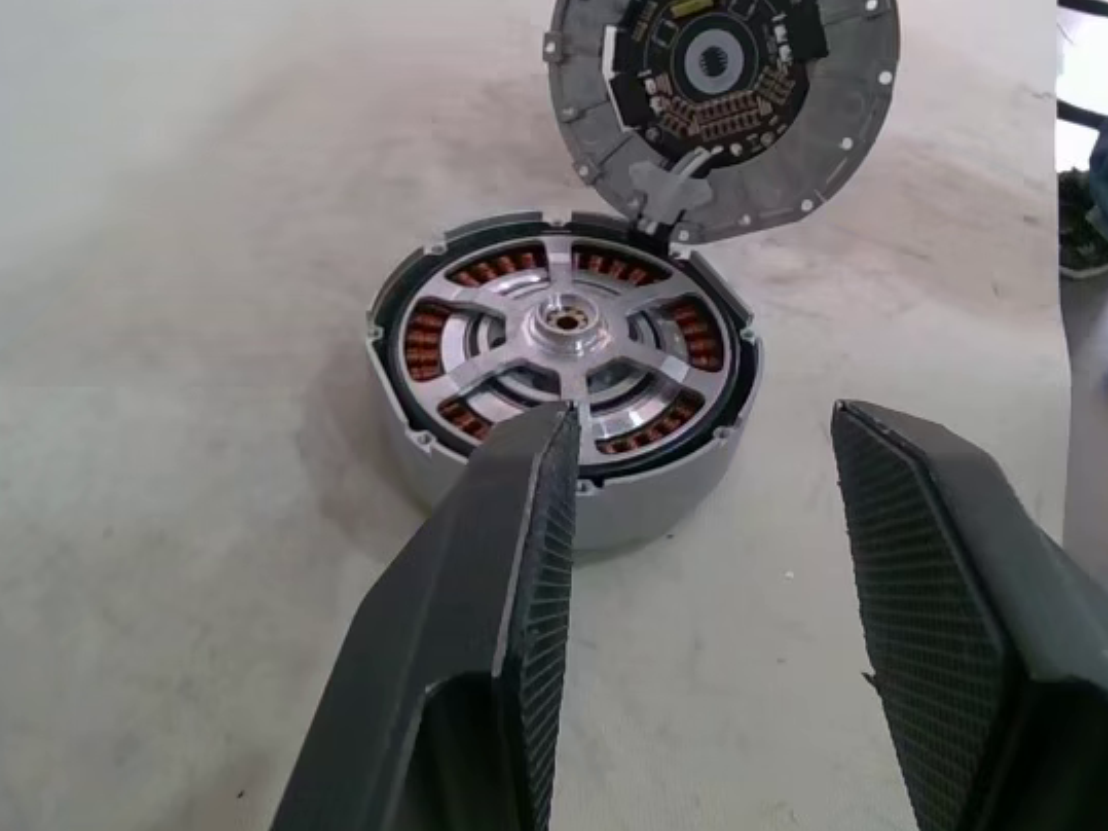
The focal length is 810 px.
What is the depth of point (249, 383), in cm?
20.1
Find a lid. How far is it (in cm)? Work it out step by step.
Location: (722, 40)
Opposite edges: (551, 90), (894, 4)
Apparent span = √((894 - 551)² + (90 - 4)²) = 354 px
Actual span ≈ 8.7 cm
Depth = focal length × actual span / apparent span = 810 × 8.7 / 354 = 19.9 cm
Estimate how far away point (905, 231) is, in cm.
29.2
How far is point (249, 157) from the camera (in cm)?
27.0
